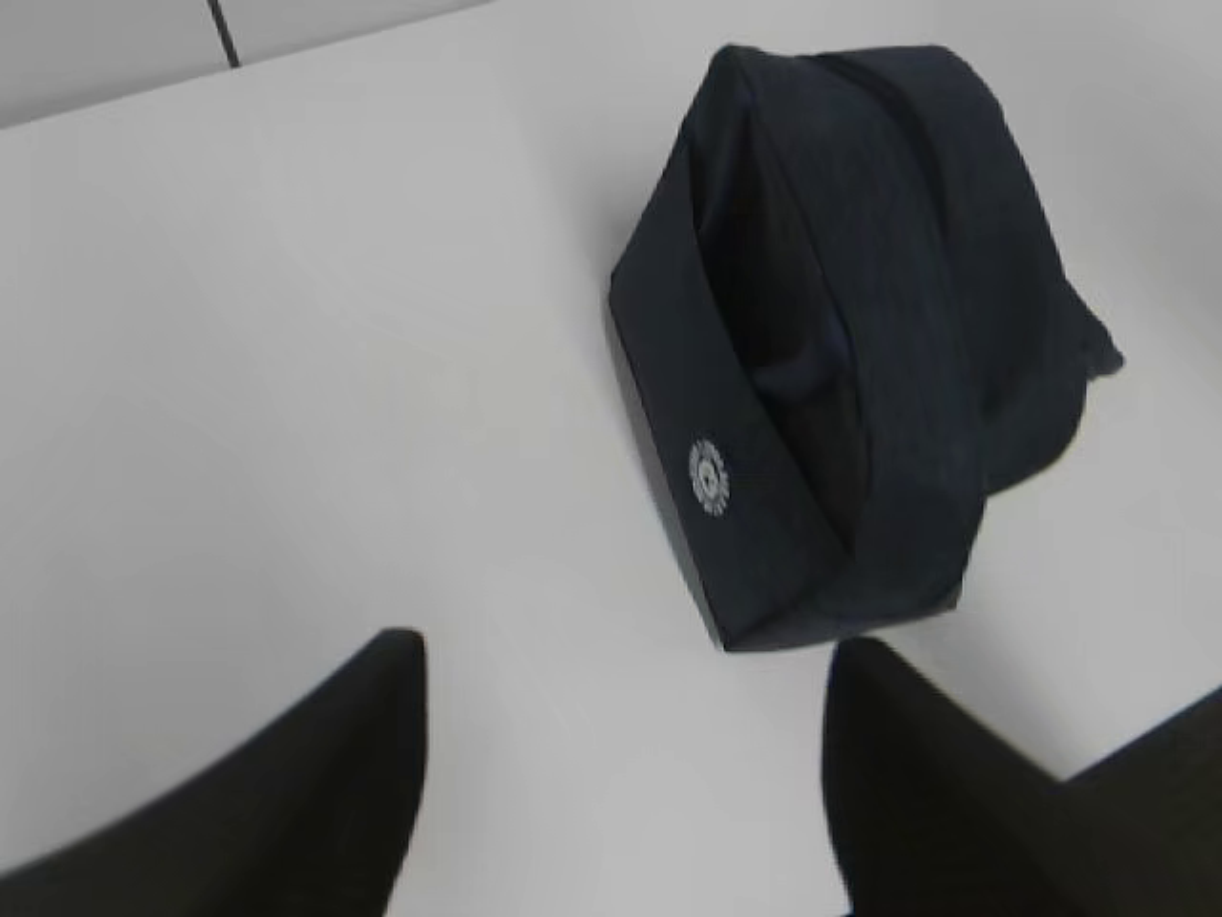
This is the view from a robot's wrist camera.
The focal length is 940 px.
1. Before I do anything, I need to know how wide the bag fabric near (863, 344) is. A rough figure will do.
about 20 centimeters
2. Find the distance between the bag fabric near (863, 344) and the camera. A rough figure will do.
about 31 centimeters
